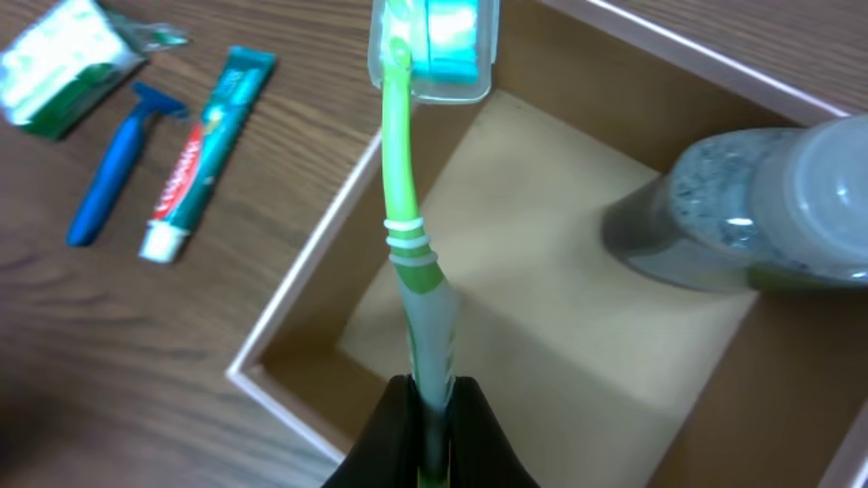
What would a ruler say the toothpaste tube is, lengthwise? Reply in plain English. close to 0.146 metres
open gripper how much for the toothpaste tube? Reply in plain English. roughly 0.025 metres
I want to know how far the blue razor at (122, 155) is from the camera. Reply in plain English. I'd estimate 0.277 metres.
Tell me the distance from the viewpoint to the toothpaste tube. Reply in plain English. Approximately 0.264 metres.
